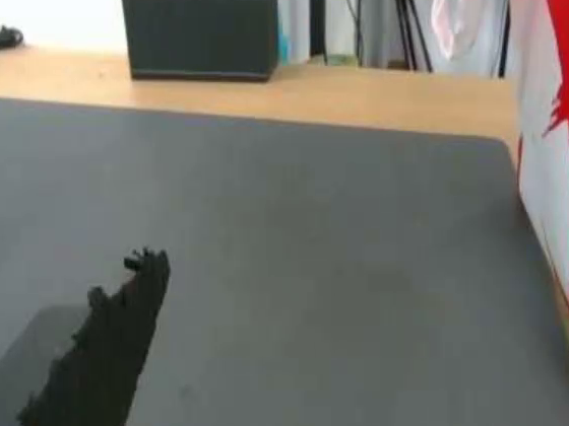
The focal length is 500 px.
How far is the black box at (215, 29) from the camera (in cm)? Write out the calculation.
Actual size ~ 21.1 cm
Opposite edges: (126, 29), (276, 29)
Size in the image = 276 - 126 = 150 px
Depth = focal length * actual size / size in the image = 500 * 21.1 / 150 = 70.3 cm
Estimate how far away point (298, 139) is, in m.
0.541
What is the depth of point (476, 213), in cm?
42.3
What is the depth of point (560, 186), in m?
0.241
